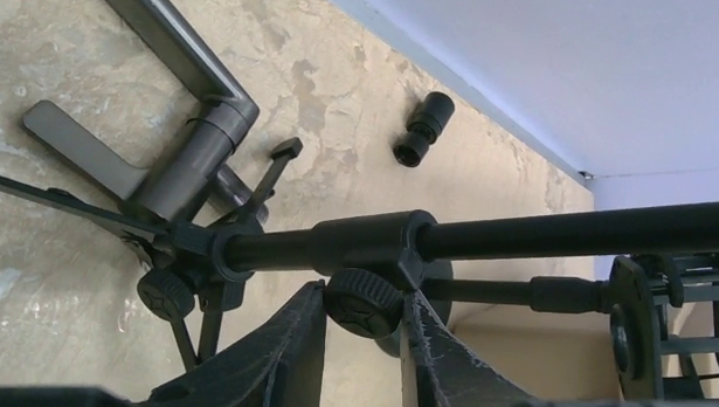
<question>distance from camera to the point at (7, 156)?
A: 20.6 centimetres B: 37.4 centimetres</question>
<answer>A</answer>
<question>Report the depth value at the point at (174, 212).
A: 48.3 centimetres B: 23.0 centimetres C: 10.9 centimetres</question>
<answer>B</answer>
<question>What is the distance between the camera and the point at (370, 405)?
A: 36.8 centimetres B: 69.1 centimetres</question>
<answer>A</answer>
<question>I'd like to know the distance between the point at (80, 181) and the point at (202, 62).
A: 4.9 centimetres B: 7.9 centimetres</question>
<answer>B</answer>
